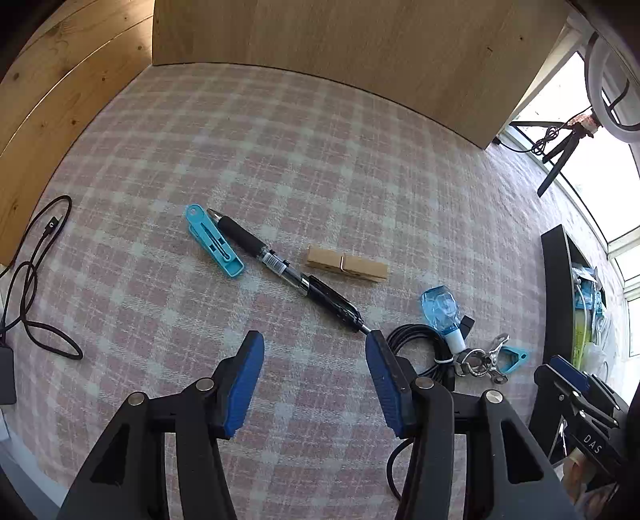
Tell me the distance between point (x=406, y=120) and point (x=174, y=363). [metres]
0.349 m.

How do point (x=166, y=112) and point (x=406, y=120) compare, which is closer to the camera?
Point (x=166, y=112).

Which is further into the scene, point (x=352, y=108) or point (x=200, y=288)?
Point (x=352, y=108).

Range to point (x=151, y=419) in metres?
0.056 m.

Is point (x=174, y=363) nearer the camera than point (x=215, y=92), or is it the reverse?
Point (x=174, y=363).

